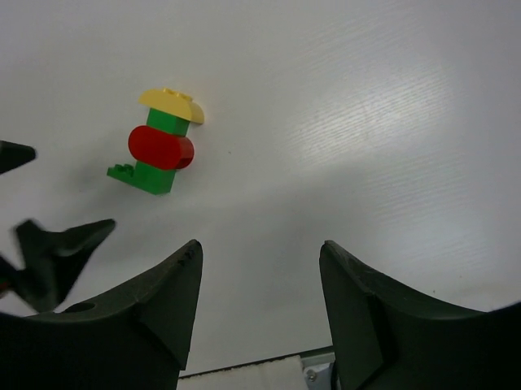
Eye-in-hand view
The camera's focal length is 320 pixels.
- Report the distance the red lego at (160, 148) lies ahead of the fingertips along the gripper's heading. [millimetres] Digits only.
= 168
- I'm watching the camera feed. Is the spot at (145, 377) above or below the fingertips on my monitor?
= below
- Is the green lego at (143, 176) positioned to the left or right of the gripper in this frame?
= left
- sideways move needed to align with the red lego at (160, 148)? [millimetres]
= 100 left
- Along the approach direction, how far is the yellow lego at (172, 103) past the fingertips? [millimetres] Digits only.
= 196
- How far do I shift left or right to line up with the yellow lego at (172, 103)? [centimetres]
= 8.7 left
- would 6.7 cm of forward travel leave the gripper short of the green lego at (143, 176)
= yes
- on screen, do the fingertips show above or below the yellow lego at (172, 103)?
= below
